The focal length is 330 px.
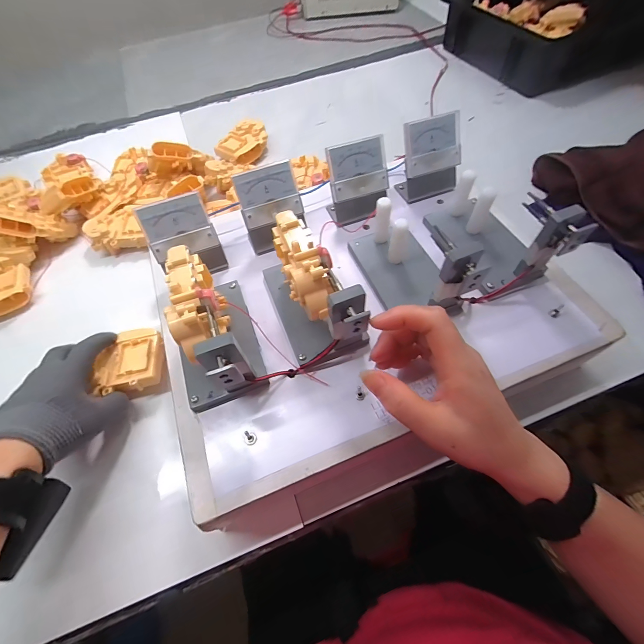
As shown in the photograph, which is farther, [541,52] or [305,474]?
[541,52]

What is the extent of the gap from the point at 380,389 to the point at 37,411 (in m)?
0.275

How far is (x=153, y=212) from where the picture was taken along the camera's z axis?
31.5 centimetres

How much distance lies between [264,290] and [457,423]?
224mm

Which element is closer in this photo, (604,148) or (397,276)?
(397,276)

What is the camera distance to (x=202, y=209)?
323mm

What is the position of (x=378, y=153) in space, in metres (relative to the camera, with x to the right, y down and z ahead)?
(0.062, -0.184, 0.357)

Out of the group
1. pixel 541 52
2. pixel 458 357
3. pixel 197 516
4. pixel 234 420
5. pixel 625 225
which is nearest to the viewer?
pixel 458 357

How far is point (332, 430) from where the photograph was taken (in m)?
0.267

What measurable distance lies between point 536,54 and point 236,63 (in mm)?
661

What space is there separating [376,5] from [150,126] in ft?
2.362

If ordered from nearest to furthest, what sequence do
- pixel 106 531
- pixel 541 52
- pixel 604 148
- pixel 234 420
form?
1. pixel 234 420
2. pixel 106 531
3. pixel 604 148
4. pixel 541 52

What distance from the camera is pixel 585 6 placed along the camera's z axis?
0.617 metres

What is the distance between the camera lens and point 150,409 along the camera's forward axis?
0.356 meters

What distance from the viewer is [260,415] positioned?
10.93 inches

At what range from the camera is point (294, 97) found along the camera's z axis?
69.7cm

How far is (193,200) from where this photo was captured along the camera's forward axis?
0.318 metres

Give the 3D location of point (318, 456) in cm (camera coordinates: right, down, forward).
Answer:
(-0.3, 10.6, 25.9)

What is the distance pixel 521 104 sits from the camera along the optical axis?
24.67 inches

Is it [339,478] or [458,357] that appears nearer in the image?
[458,357]

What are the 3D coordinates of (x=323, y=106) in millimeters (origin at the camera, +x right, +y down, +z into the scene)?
(2, -444, 674)

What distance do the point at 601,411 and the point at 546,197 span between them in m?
0.753

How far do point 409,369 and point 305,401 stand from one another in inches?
3.73
